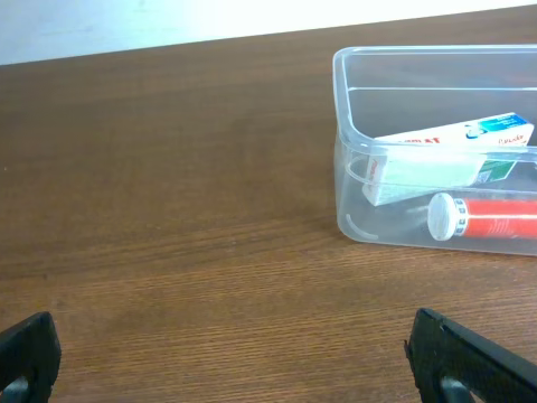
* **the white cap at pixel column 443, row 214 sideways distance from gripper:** Right: 0.14 metres
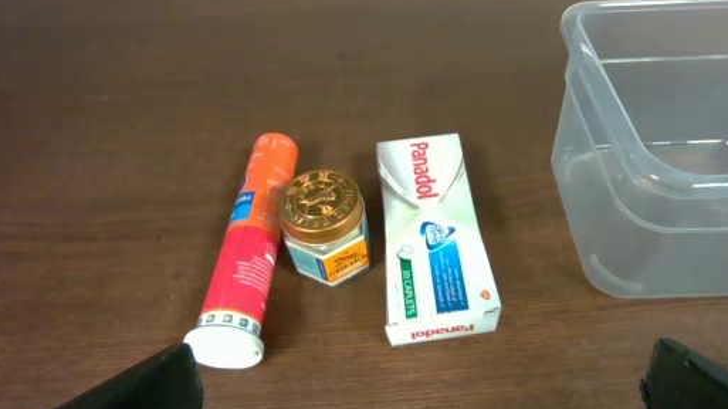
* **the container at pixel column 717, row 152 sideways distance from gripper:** Right: 0.20 metres
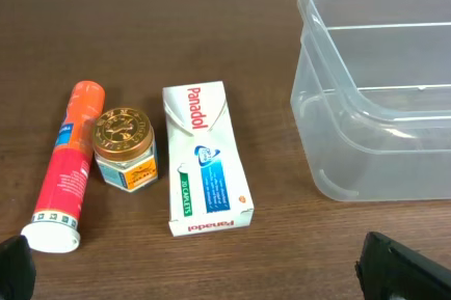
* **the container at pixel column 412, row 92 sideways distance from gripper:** Right: 0.20 metres
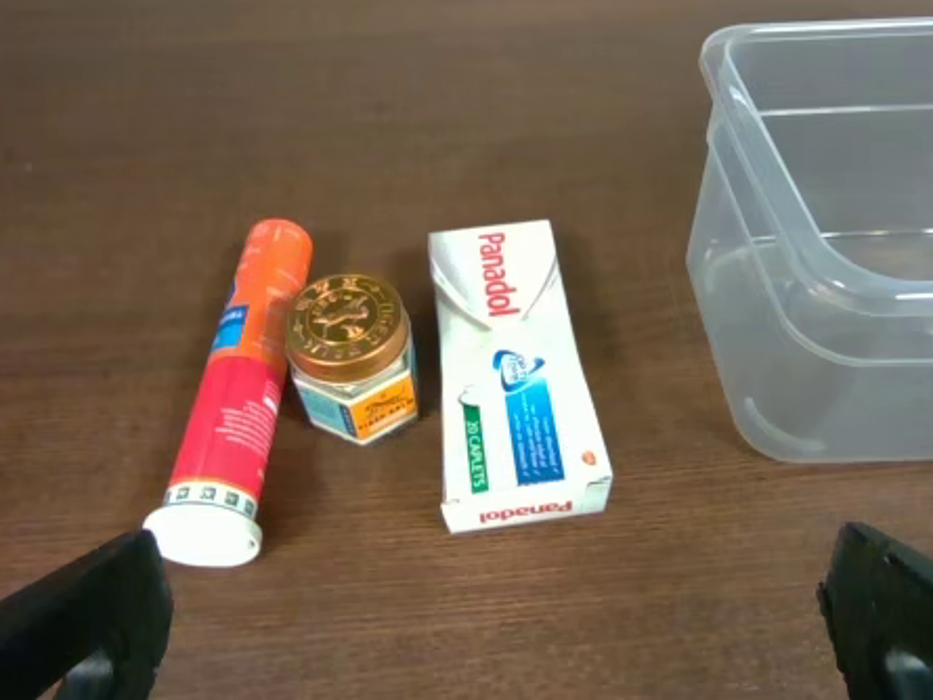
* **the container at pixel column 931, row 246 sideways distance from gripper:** Right: 0.20 metres
